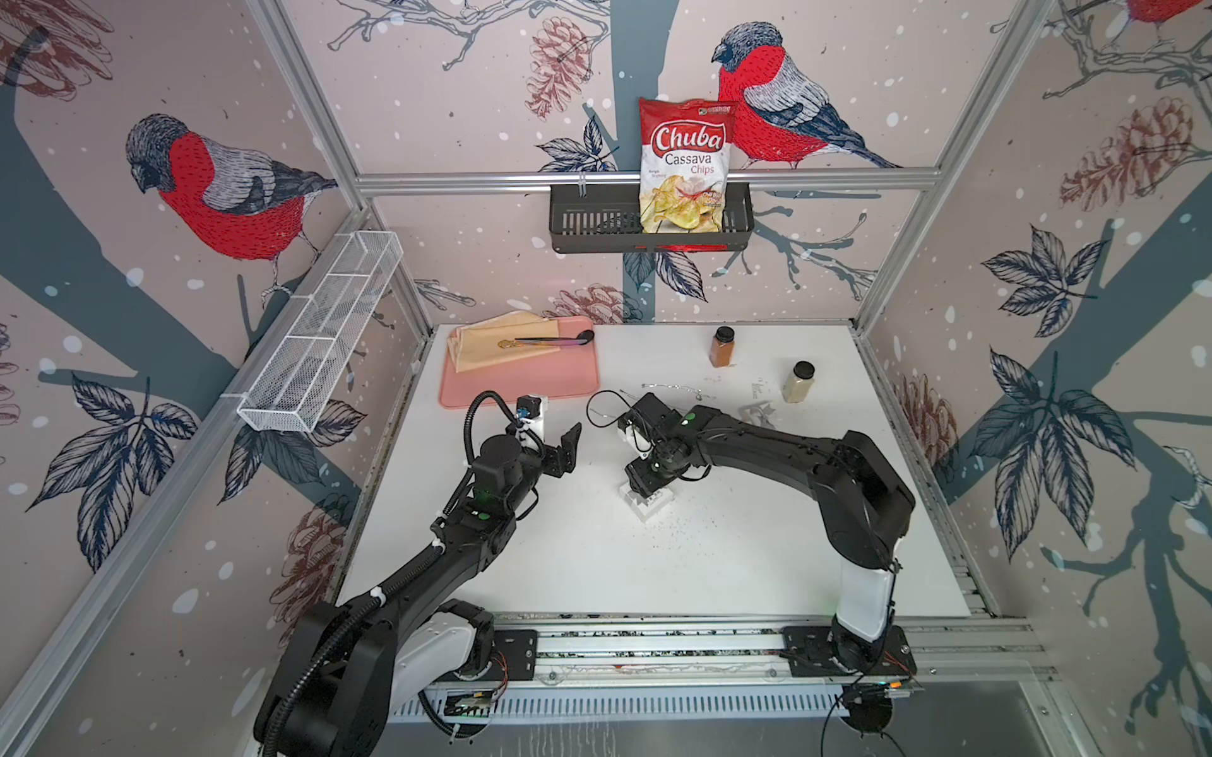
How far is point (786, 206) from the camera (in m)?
1.025
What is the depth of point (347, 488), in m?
0.951
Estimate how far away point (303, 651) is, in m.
0.416
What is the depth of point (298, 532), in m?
0.800
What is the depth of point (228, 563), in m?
0.661
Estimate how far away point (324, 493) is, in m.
0.876
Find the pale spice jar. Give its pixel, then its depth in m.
(796, 388), 1.024 m
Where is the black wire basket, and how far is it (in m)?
(586, 218), 0.955 m
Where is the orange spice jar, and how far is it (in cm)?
(722, 350), 110.4 cm
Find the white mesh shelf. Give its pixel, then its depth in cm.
(320, 326), 80.1 cm
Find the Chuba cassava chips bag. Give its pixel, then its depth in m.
(685, 144), 0.845 m
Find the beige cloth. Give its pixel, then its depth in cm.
(474, 346), 118.5 cm
